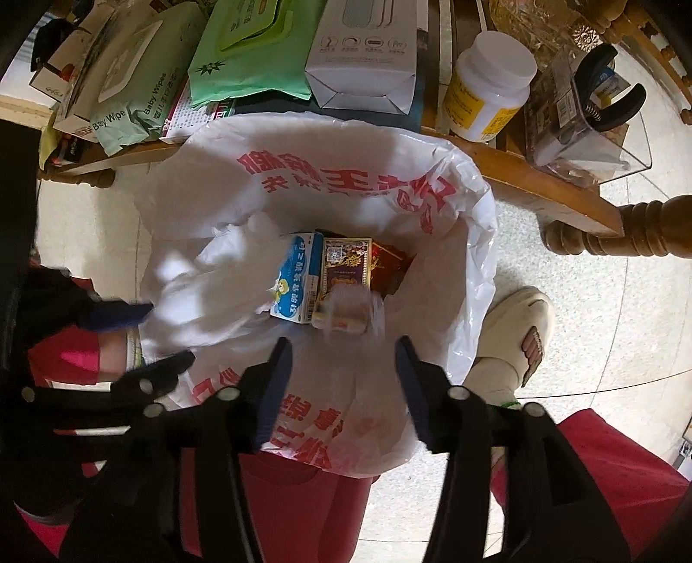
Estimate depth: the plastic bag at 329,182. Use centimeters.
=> 20cm
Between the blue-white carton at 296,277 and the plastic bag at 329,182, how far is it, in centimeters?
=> 15cm
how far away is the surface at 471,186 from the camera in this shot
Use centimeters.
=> 13cm
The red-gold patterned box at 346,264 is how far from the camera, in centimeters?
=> 31cm
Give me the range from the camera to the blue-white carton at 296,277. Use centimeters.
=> 32cm
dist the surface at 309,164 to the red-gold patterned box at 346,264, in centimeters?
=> 15cm
